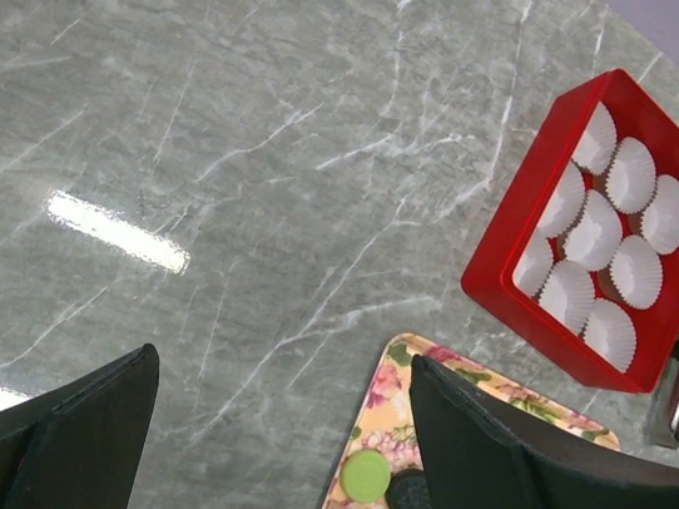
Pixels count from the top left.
(1) In the photo, does the floral rectangular tray at <383, 429> sit to the right or to the left of the fingertips?
Solution: right
(2) Need to move the gripper away from the round green disc at <367, 469> — which way sideways should it go?
Solution: left
(3) Would the red box at <486, 281> need to be nudged right or left to be horizontally centred in the image?
Solution: left
(4) To be placed on the red box at <486, 281>, does the black disc at <406, 495> have to go down or up in the frame?
Solution: up
